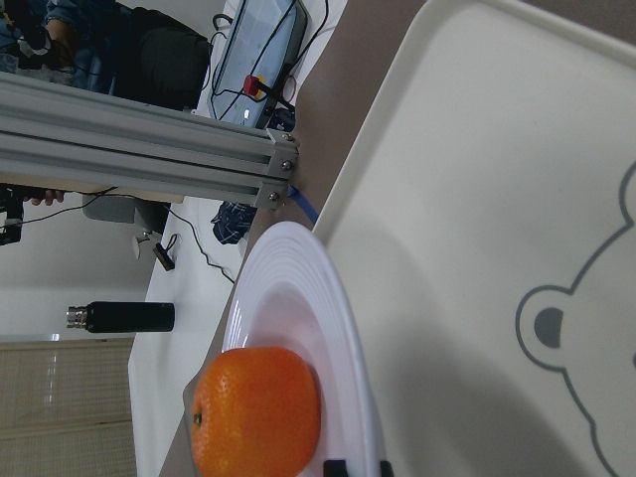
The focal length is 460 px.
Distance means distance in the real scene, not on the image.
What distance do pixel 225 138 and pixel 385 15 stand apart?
15.6 cm

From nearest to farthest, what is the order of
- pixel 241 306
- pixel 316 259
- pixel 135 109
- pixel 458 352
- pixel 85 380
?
1. pixel 316 259
2. pixel 458 352
3. pixel 241 306
4. pixel 135 109
5. pixel 85 380

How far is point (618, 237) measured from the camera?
6.96 inches

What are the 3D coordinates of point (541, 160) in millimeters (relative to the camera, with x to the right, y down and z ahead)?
(100, -35, 208)

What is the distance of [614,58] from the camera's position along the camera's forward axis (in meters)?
0.18

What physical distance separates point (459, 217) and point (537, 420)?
10.4 centimetres

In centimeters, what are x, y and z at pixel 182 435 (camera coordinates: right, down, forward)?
(-18.6, 27.0, 62.3)

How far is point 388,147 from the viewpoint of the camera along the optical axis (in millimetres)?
301

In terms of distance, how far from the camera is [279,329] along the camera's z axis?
0.25 meters

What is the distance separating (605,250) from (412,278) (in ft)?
0.36

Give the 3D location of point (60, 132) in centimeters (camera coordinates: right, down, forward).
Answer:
(-18.2, -7.3, 32.2)

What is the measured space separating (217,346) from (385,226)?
325mm

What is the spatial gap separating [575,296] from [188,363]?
0.91 m

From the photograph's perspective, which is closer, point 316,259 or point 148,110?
point 316,259

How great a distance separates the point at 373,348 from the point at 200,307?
2.340 feet

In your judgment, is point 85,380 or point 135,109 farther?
point 85,380

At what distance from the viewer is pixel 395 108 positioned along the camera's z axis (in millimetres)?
297

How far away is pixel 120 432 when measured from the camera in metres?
1.93

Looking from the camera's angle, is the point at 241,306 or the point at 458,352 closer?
the point at 458,352

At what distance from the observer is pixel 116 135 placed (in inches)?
13.51

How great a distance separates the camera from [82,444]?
1847mm

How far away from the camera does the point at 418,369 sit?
10.20 inches

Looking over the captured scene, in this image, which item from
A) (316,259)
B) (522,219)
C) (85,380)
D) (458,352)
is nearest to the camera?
(316,259)
